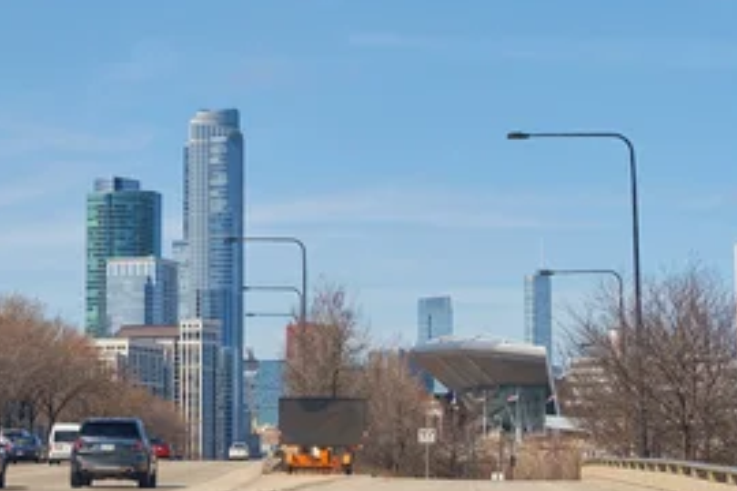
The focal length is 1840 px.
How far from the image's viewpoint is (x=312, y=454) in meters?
74.0

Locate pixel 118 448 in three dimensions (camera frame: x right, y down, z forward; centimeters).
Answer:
(-618, 503, 4546)

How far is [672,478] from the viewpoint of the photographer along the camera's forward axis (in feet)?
145

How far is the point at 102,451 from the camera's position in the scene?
45482mm

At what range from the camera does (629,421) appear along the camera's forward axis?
6862cm

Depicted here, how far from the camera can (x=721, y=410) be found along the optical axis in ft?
209

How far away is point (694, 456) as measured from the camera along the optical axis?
206 ft

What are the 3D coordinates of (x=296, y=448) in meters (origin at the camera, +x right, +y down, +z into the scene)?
(-2.94, 8.26, 74.79)

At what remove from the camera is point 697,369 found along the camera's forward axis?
6470cm

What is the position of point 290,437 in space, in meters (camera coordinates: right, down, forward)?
(-3.18, 7.86, 75.16)

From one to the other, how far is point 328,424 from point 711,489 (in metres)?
38.1

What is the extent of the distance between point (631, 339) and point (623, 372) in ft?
4.68

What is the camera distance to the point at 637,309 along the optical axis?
56972mm

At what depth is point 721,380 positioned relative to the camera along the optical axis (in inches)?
2543
